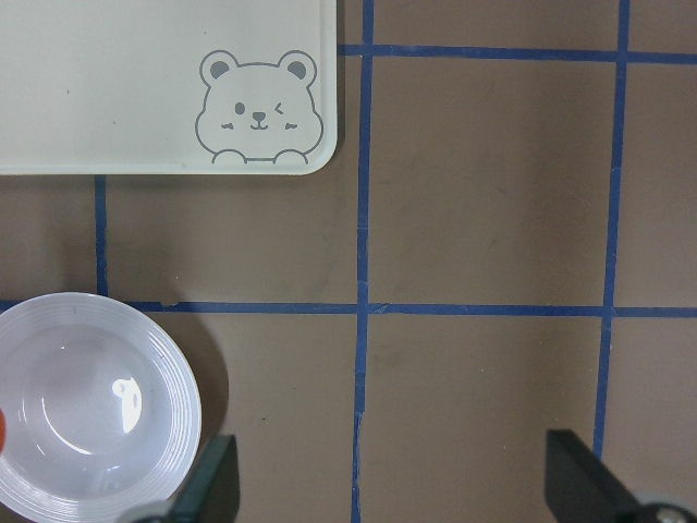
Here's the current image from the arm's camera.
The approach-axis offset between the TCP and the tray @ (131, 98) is 13 in.
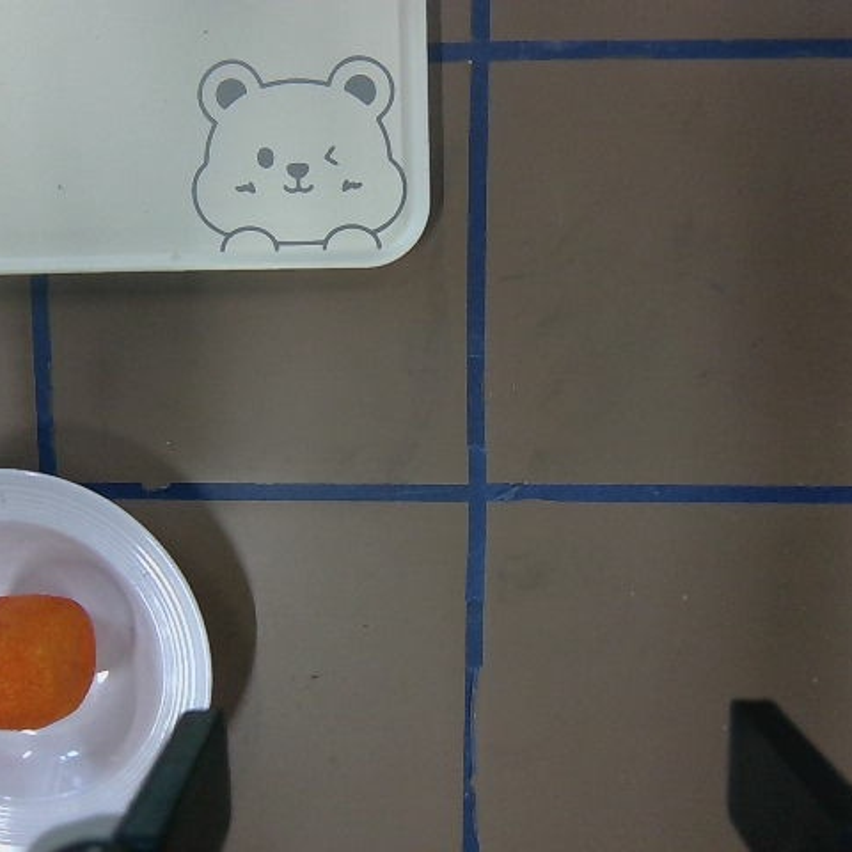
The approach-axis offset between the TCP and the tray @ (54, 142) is 12 in.
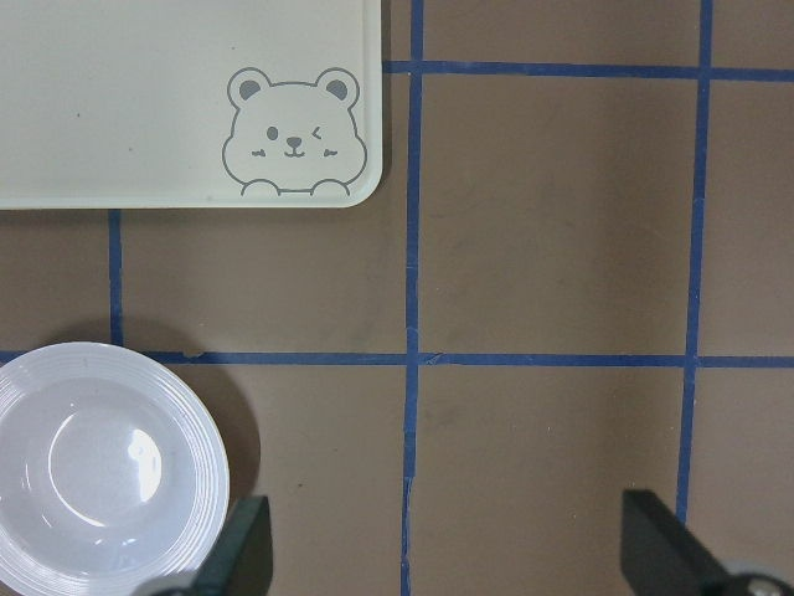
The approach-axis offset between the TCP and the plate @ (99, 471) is 12 in.
